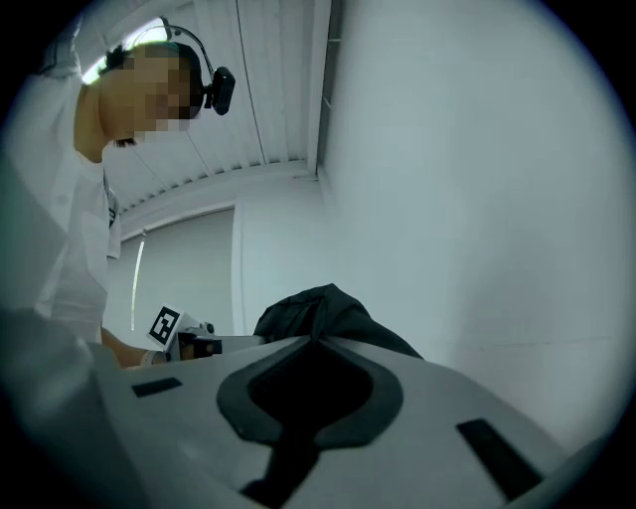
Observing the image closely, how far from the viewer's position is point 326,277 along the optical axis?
4.043 feet

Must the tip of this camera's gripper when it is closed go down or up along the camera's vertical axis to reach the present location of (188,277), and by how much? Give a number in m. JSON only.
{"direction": "down", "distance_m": 0.201}

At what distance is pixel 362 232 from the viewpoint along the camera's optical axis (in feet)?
2.962

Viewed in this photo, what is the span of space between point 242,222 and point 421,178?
1484 millimetres

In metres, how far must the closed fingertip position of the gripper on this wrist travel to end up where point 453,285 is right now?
0.482

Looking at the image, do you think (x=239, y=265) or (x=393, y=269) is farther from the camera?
(x=239, y=265)

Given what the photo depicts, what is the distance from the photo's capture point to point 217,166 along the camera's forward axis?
4.626 feet

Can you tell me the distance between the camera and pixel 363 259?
0.920 m

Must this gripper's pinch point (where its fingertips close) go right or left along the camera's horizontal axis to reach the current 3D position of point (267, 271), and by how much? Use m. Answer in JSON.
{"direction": "left", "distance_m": 0.420}

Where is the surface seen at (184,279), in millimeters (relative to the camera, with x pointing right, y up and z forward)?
(-1501, -279, 1347)

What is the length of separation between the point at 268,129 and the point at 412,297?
5.779ft

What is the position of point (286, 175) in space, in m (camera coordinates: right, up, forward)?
(-0.357, 0.919, 1.590)

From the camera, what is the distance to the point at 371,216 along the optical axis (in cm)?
77.9

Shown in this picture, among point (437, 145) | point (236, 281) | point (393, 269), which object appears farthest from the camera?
point (236, 281)

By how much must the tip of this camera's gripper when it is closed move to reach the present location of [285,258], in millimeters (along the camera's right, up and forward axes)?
(-271, 19, 1176)

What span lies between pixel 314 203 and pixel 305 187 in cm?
25.1

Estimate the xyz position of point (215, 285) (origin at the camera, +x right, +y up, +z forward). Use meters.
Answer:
(-1.040, -0.312, 1.332)

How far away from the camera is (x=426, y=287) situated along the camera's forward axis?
45.8 cm

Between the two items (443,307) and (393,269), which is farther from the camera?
(393,269)

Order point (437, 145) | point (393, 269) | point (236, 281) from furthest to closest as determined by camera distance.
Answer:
point (236, 281) > point (393, 269) > point (437, 145)

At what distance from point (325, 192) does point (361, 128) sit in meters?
0.750

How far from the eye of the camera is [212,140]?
1103mm

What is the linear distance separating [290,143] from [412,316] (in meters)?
1.819

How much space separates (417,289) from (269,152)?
71.74 inches

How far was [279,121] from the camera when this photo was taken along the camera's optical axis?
1121mm

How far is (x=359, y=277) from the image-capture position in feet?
3.298

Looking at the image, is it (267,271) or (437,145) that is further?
(267,271)
